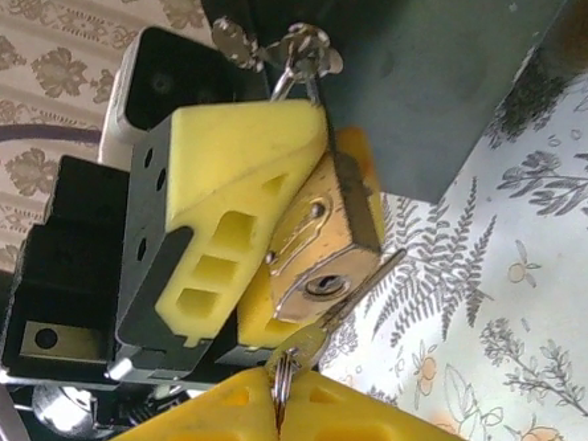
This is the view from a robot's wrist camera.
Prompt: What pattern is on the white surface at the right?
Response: Ferns, leaves and small flowers

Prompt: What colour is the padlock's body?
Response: Brassy gold

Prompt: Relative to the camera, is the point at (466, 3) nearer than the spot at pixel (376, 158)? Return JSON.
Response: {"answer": true}

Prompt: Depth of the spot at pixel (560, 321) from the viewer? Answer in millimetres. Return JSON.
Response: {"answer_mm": 186}

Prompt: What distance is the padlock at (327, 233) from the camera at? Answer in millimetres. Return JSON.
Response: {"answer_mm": 101}

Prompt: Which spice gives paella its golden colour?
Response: Saffron

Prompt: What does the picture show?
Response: A brass padlock and a key are seen among yellow and black plastic parts, above a white surface with a plant pattern.

